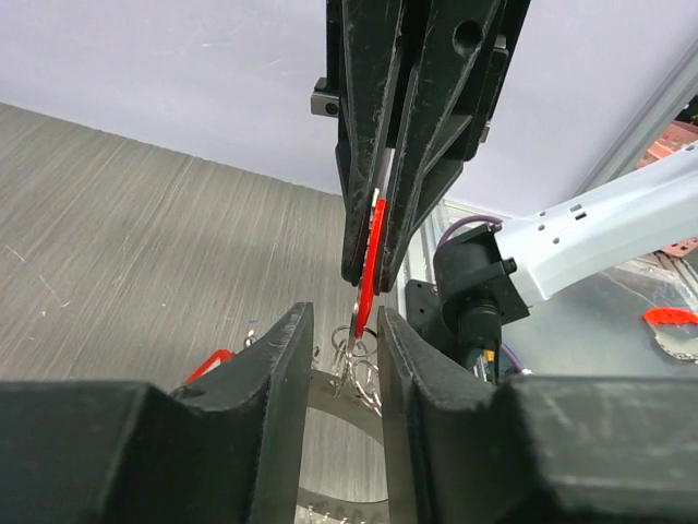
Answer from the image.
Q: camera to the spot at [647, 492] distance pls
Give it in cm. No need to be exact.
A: 3 cm
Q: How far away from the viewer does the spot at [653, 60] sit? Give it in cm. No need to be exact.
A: 54 cm
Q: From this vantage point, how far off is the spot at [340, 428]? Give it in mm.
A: 374 mm
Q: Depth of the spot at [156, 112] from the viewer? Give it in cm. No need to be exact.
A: 61 cm
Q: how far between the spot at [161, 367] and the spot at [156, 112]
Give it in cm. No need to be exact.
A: 41 cm
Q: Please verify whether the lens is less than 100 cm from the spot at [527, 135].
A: yep
